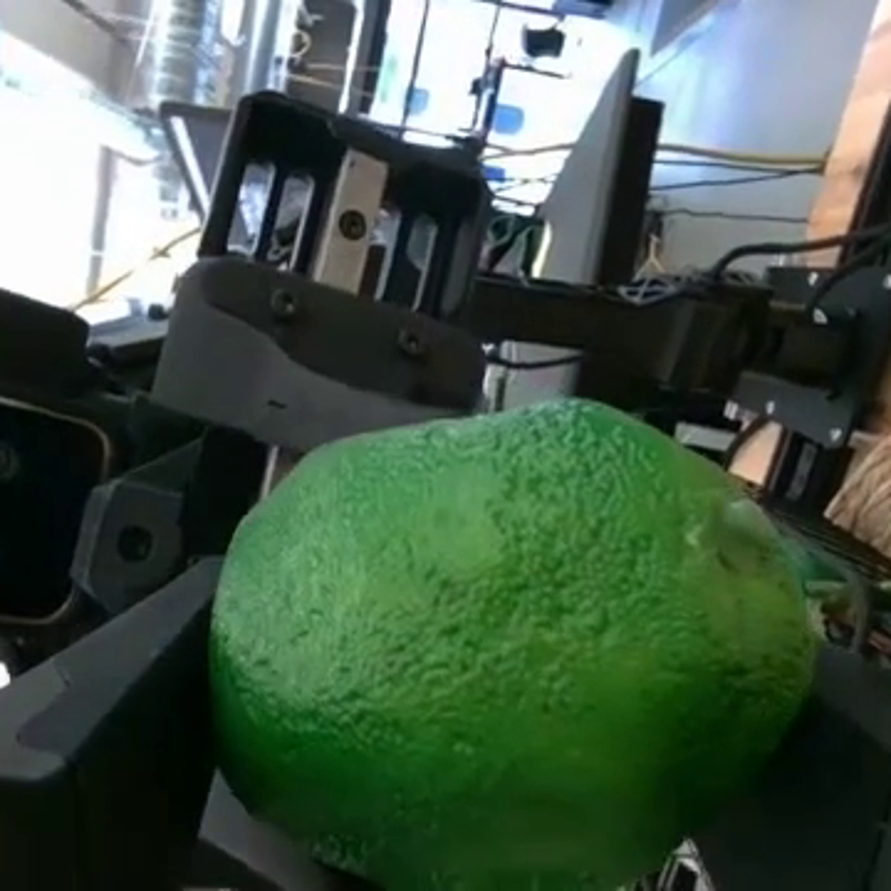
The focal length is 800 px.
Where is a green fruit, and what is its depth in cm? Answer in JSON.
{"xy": [511, 634], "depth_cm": 6.6}
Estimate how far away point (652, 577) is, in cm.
6.6
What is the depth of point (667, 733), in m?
0.065
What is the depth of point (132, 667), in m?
0.073
